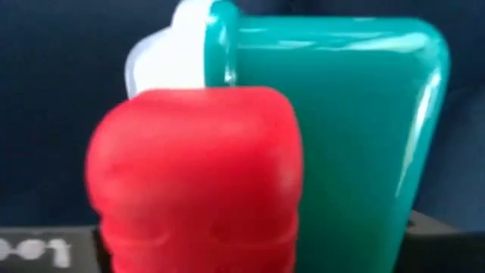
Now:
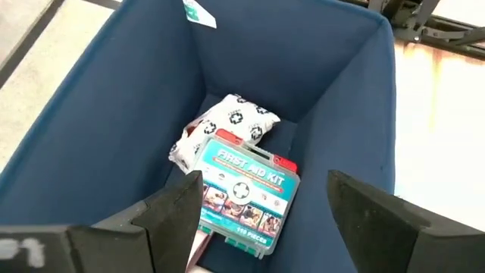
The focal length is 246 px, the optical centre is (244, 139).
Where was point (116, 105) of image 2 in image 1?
out of view
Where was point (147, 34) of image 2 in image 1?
out of view
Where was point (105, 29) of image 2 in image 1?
out of view
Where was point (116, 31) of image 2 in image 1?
out of view
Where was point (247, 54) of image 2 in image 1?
out of view
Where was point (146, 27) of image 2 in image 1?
out of view
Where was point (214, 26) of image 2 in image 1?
out of view
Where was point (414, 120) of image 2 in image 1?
out of view
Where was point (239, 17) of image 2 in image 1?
out of view
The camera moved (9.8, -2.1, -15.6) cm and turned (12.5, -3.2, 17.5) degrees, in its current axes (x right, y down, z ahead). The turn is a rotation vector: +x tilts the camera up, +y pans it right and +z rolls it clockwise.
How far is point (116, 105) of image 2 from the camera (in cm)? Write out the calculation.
Match in image 1: out of view, so can't triangulate
Depth by eye ~ 27.3 cm
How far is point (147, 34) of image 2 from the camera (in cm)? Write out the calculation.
Match in image 1: out of view, so can't triangulate
Depth by eye ~ 28.4 cm
